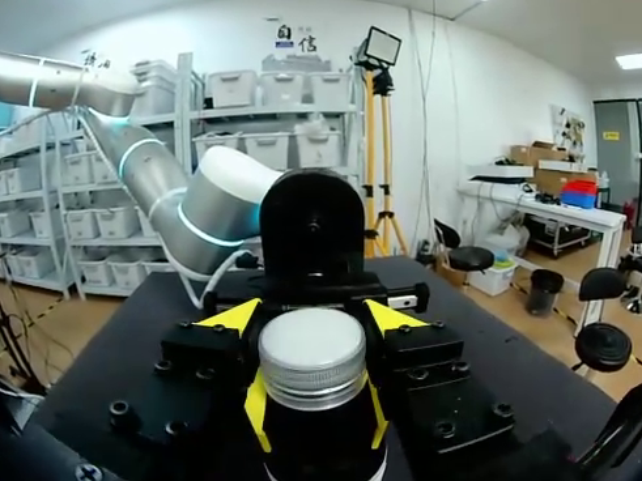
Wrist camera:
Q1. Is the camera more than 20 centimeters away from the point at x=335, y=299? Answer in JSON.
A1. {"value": false}

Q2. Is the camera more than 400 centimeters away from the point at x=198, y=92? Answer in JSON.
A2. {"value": false}

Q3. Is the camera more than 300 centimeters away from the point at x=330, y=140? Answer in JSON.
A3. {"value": false}

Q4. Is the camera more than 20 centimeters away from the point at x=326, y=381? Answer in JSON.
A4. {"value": false}

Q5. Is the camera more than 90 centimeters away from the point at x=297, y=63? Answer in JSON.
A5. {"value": true}

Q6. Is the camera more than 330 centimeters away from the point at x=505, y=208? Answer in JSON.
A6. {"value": false}

